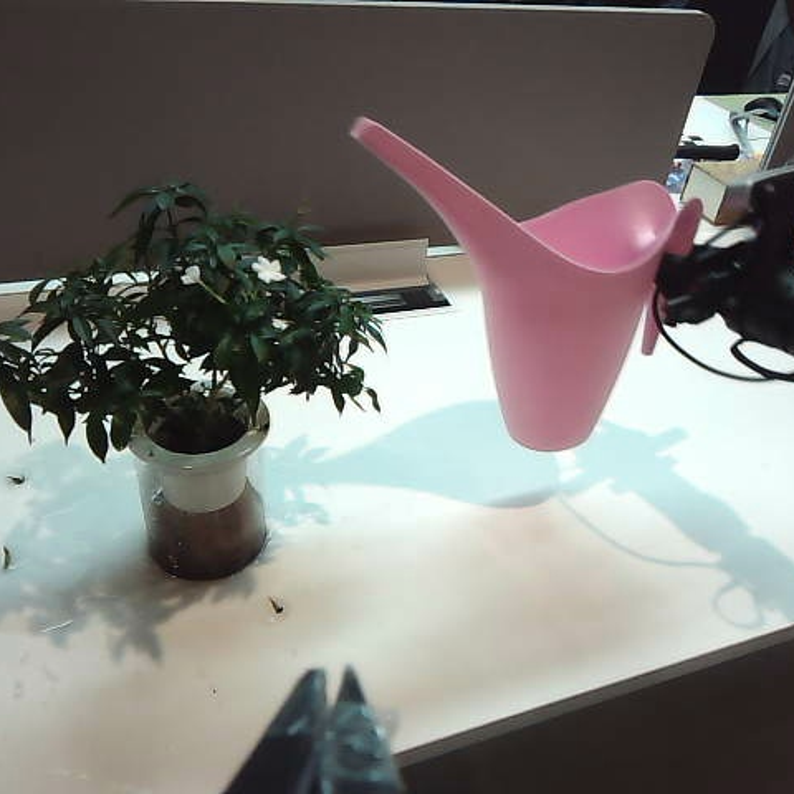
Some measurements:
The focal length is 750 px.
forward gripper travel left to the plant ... 0.37 m
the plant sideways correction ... Left by 0.12 m
